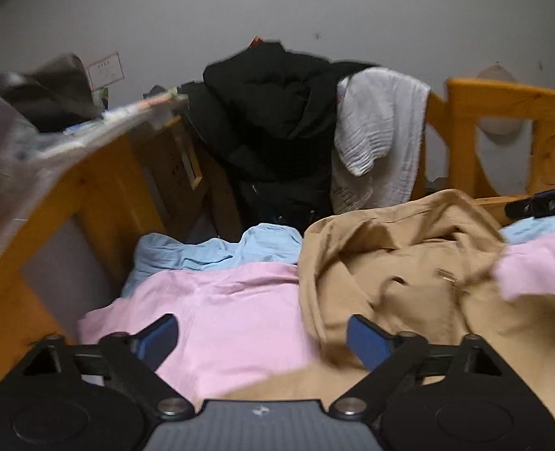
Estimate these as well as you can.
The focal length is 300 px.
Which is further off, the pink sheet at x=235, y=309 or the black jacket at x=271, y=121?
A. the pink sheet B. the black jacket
B

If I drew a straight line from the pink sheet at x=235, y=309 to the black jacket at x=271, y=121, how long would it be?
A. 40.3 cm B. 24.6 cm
A

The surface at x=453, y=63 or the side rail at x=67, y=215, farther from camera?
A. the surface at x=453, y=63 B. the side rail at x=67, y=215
A

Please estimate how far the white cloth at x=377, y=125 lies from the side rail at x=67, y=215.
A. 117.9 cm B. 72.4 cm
B

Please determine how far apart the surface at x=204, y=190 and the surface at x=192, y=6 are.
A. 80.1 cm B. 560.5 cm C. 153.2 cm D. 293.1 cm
C

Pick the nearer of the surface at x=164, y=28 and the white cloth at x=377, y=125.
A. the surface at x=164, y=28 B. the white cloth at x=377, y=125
B

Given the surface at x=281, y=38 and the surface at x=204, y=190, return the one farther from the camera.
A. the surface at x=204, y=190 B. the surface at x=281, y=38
B

